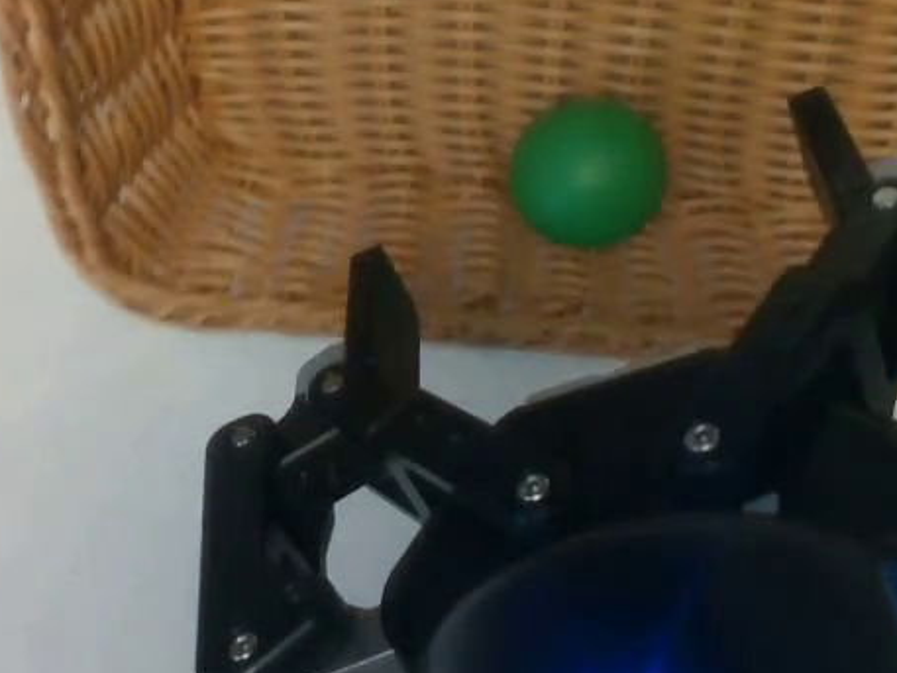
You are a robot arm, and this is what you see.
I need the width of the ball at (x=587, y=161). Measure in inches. Something like 1.7in.
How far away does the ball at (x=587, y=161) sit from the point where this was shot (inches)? Maybe 12.6in.
